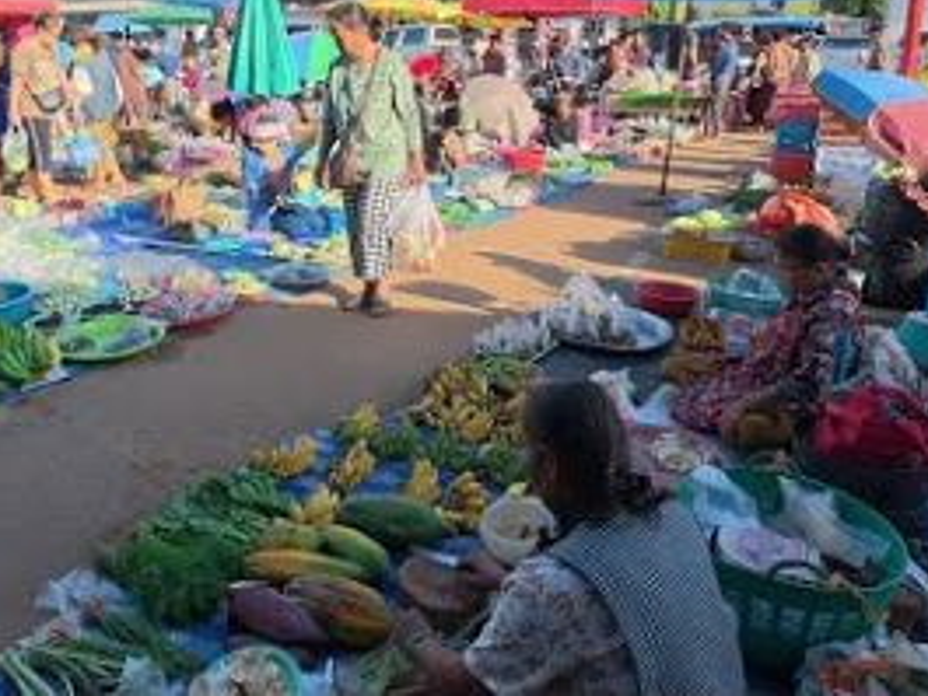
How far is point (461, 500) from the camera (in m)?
3.51
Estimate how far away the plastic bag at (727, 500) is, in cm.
302.7
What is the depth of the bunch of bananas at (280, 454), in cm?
386.6
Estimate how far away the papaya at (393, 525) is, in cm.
331.1
